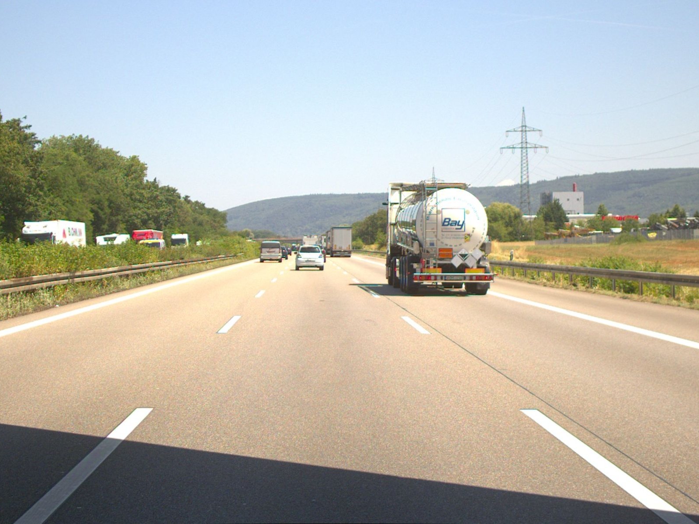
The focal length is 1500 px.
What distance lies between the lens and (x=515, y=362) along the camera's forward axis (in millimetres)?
19257

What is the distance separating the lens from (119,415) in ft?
43.2

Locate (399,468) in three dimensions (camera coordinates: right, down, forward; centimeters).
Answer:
(33, 139, 1009)

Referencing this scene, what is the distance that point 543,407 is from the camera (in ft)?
46.1

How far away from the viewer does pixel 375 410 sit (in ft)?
44.1

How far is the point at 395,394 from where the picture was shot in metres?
15.0

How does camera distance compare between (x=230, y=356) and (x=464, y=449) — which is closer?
(x=464, y=449)

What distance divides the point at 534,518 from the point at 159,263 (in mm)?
52852

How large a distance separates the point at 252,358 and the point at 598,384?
205 inches

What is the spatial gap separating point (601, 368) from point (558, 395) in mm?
3554

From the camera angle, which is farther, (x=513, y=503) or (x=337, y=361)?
(x=337, y=361)

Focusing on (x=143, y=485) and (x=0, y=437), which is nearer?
(x=143, y=485)

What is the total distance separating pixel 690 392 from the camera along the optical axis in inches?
611

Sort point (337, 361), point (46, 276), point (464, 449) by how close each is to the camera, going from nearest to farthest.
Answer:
1. point (464, 449)
2. point (337, 361)
3. point (46, 276)

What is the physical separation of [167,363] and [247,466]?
8.66 metres

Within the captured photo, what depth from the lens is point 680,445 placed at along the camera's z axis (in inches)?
450

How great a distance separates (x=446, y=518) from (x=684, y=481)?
2.12 m

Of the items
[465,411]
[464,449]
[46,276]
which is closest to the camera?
[464,449]

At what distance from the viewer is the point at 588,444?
11.4 metres

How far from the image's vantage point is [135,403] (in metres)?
14.1

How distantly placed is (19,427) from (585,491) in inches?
199

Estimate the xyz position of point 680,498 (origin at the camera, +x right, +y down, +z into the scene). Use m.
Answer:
(2.00, 1.42, 9.08)

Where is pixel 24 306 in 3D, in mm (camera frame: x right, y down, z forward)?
(-6605, 907, 30278)
